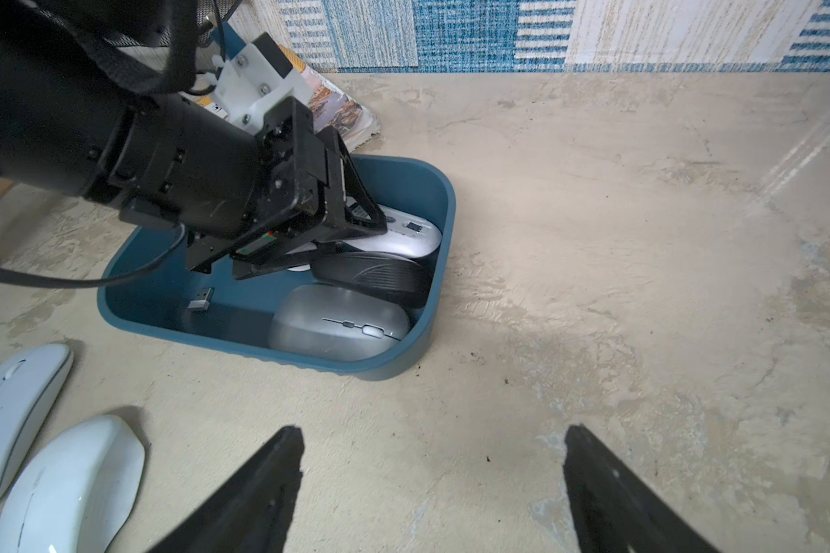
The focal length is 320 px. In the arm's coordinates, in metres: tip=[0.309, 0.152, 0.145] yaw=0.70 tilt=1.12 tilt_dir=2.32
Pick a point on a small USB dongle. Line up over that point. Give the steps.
Small USB dongle: at (201, 300)
Where the gripper would land: (454, 490)
Offset right in the image: about -0.217 m
Offset up in the image: about 0.128 m
Image right, in the arm's axes = (cos(yaw), sin(yaw)) = (cos(0.70), sin(0.70)) = (0.765, 0.644)
Image up, in the arm's axes = (-sin(yaw), cos(yaw)) = (-0.644, 0.765)
Move = offset right * image right + offset up * image up = -0.217 * (0.765, 0.644) + 0.128 * (-0.644, 0.765) = (-0.248, -0.042) m
Goal = tip + move = (0.309, 0.152) + (-0.248, -0.042) = (0.061, 0.110) m
Distance to move = sqrt((-0.248)^2 + (-0.042)^2) = 0.252 m
Lined up before moving (within 0.02 m)? 0.252 >= 0.02, so no
